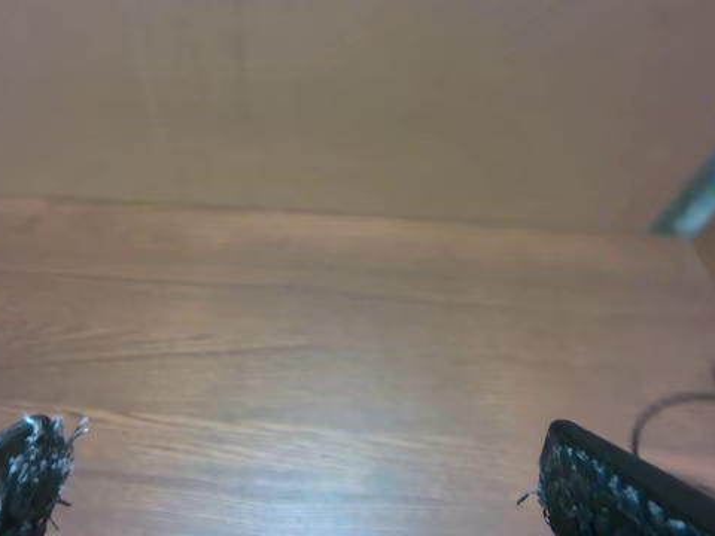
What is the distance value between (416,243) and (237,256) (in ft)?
0.958

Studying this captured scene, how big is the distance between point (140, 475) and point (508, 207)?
26.81 inches

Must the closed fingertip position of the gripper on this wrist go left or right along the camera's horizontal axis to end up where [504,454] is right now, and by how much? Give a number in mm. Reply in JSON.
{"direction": "right", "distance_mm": 185}

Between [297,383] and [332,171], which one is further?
[332,171]

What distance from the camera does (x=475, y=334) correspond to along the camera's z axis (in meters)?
0.708

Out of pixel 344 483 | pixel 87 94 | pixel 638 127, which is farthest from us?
pixel 638 127

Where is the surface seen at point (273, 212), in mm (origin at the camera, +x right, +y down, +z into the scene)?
(-147, -97, 829)

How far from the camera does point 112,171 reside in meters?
0.768

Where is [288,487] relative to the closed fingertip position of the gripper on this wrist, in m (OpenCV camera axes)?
(-0.071, 0.221, 0.462)

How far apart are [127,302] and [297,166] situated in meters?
0.336

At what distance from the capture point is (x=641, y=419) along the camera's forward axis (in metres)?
0.648

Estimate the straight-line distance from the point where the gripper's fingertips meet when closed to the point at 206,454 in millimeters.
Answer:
541

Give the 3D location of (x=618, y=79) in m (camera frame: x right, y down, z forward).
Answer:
(0.339, -0.246, 0.661)

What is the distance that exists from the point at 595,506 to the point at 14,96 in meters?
0.840

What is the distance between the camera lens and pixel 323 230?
81.2cm

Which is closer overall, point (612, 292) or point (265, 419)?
point (265, 419)

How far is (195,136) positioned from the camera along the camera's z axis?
2.359 feet

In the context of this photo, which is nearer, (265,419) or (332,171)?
(265,419)

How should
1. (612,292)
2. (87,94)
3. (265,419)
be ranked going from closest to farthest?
(265,419) < (87,94) < (612,292)

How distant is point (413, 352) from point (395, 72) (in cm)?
37.8

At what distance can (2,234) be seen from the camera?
756 mm

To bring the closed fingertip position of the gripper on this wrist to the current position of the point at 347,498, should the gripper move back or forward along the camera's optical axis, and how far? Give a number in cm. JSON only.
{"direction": "forward", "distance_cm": 46.0}

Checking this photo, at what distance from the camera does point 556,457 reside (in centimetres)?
9.5

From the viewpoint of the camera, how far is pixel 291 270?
75.4cm

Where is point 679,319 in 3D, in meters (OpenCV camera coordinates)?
(0.468, 0.075, 0.751)

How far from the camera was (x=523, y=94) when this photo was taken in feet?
2.214

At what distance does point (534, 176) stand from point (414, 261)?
22.9 cm
